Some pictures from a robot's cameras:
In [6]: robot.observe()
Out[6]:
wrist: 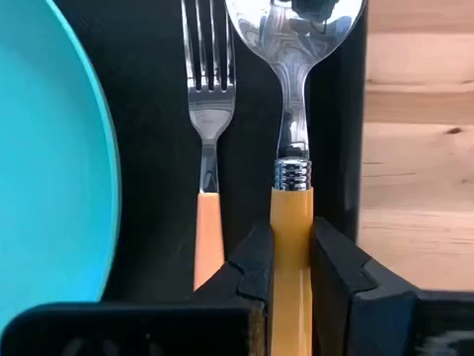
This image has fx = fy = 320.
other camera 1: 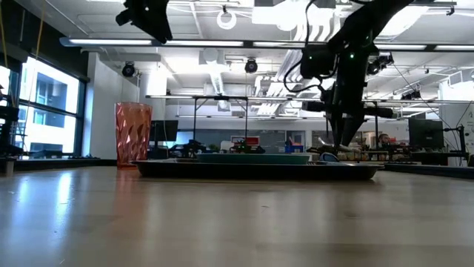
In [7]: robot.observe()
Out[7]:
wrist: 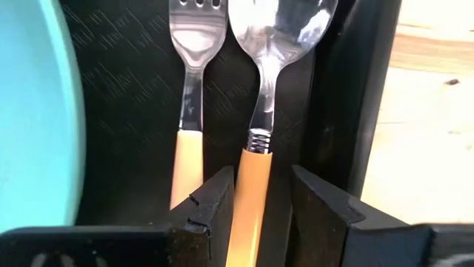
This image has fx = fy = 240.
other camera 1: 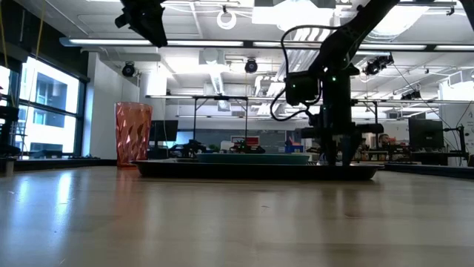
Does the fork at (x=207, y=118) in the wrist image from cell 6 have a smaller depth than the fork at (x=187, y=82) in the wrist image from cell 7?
nope
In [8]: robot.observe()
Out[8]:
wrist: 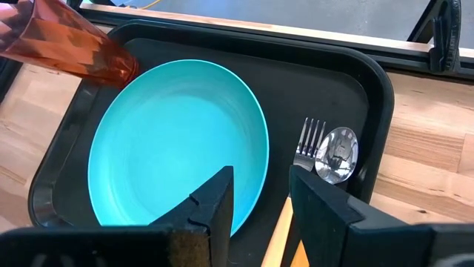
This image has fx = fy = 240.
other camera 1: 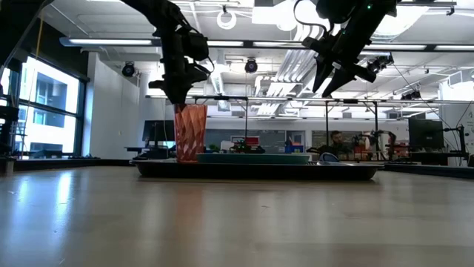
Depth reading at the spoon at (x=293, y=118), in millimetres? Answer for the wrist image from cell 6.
99 mm
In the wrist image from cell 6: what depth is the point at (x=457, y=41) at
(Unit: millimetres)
151 mm
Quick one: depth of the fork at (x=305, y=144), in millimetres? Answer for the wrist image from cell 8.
281 mm
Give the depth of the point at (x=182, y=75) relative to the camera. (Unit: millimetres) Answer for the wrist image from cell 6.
166 mm
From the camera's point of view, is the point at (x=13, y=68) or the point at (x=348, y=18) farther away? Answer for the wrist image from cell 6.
the point at (x=13, y=68)
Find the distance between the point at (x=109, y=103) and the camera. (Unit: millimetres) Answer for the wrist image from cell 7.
103 mm
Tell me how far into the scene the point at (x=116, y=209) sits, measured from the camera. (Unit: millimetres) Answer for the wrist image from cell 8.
317 mm
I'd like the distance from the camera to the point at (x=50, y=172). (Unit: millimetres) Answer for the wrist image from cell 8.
382 mm
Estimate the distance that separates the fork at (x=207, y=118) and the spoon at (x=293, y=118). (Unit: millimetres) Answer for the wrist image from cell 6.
71 mm
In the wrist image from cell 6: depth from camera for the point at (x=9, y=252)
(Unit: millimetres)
180 mm
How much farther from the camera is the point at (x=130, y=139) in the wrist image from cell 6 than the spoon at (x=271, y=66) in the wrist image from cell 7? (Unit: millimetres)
73 mm
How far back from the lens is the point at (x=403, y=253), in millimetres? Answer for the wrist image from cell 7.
42 mm
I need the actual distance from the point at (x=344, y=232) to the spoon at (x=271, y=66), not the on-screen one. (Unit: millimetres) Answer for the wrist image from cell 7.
67 mm
